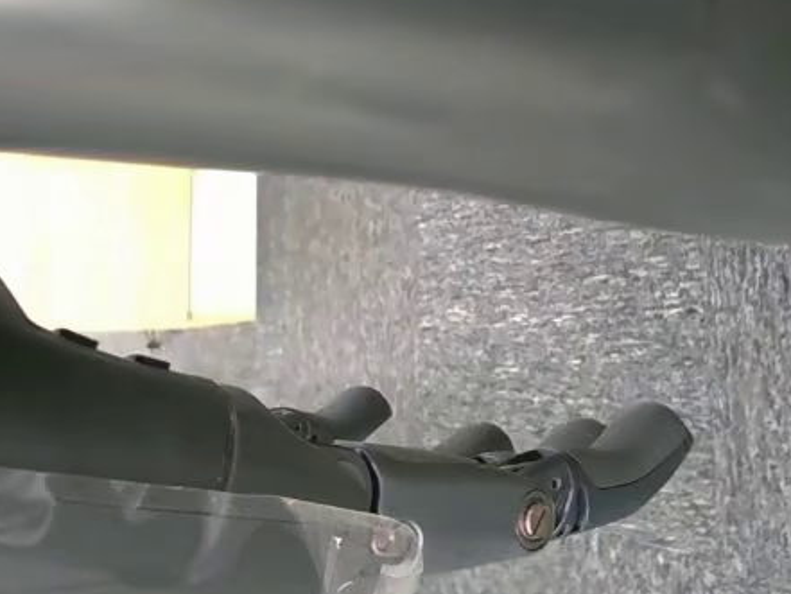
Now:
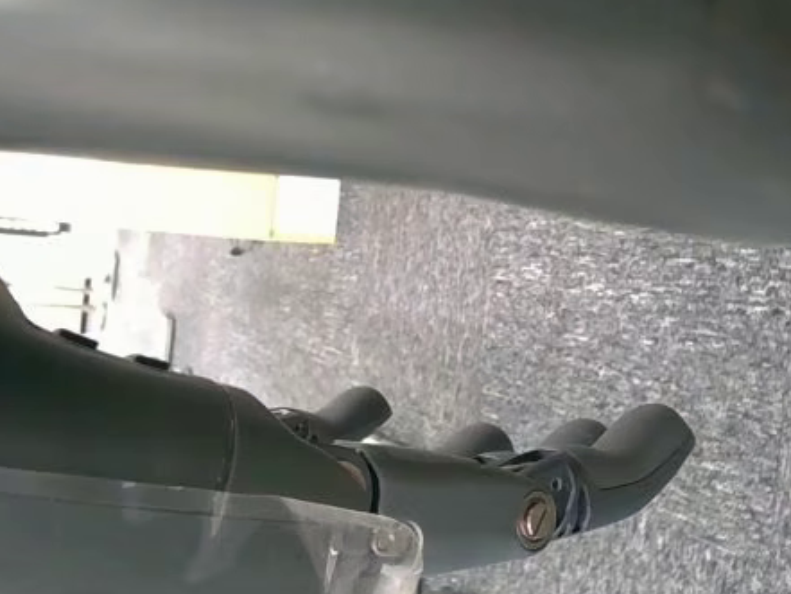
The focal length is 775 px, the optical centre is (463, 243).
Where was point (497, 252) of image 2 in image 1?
[420, 300]
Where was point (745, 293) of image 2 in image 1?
[660, 298]
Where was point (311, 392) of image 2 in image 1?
hidden
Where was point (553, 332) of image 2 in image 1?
[484, 369]
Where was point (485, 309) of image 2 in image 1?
[414, 358]
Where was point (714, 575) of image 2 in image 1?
[669, 577]
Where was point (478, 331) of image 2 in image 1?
[410, 381]
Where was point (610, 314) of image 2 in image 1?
[537, 341]
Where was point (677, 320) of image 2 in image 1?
[600, 335]
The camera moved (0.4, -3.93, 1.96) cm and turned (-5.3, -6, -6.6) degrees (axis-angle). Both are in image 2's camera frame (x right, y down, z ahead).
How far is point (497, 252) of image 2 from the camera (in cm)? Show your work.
Same point in image 1: (420, 300)
Lens distortion: small
Corrected for the turn = (420, 300) rotated by (5.3, 6, 6.6) degrees = (499, 228)
Disparity in y = 228 − 252 = -24 px
Pixels from centre = 228 − 243 = -15 px
Depth = (focal length × move down − pixels from centre × move ahead) / disparity = (775 × (-3.93) − (-15) × 1.96) / (-24) = (-3045.75 − (-29.4)) / (-24) = -3016.35 / (-24) = 125.7 cm
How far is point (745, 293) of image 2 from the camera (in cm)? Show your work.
Same point in image 1: (660, 298)
Lens distortion: small
Corrected for the turn = (660, 298) rotated by (5.3, 6, 6.6) degrees = (744, 255)
Disparity in y = 255 − 293 = -38 px
Pixels from centre = 255 − 243 = 12 px
Depth = (focal length × move down − pixels from centre × move ahead) / disparity = (775 × (-3.93) − 12 × 1.96) / (-38) = (-3045.75 − 23.52) / (-38) = -3069.27 / (-38) = 80.8 cm
